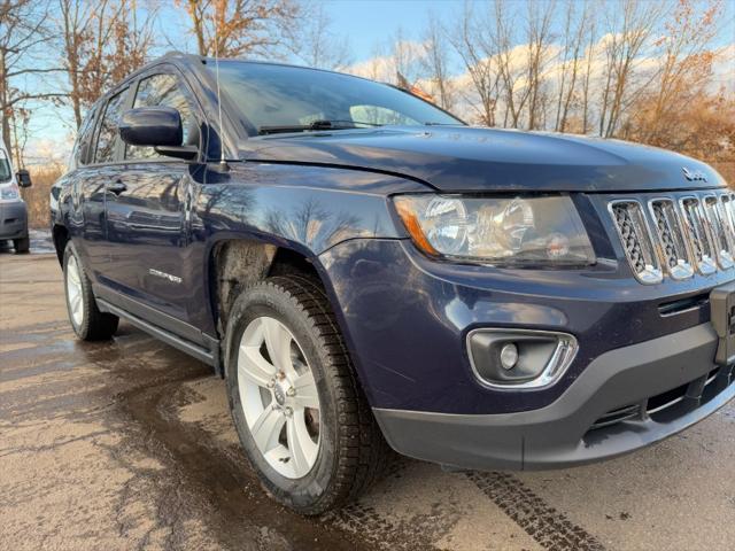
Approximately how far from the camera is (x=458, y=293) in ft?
4.90

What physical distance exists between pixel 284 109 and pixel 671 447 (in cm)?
228

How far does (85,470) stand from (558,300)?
204cm

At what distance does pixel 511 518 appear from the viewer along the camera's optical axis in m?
1.97

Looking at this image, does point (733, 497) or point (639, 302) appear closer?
point (639, 302)

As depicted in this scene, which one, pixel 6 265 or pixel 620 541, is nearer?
pixel 620 541

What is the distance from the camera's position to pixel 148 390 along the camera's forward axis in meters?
3.29

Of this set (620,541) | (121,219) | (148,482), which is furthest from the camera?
(121,219)

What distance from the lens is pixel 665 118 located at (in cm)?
1994

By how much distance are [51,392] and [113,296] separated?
25.5 inches

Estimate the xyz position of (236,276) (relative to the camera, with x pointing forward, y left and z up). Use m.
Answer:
(2.40, 0.56, 0.00)

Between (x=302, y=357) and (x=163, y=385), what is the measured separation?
1.72 meters

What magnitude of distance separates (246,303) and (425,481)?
100 cm

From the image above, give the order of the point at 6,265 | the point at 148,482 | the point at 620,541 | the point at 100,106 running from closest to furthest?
1. the point at 620,541
2. the point at 148,482
3. the point at 100,106
4. the point at 6,265

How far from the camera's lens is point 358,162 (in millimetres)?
1771

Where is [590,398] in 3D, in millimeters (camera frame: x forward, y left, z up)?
(1490, -593, -328)

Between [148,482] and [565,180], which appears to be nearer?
[565,180]

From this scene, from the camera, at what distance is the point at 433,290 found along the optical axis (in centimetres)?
151

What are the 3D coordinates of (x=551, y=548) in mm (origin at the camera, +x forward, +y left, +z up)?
(1795, -590, -872)

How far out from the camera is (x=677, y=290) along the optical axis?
163cm

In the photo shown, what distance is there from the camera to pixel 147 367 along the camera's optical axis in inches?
146

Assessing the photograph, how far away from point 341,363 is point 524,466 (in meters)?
0.61

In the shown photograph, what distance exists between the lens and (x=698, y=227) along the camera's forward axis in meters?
1.86
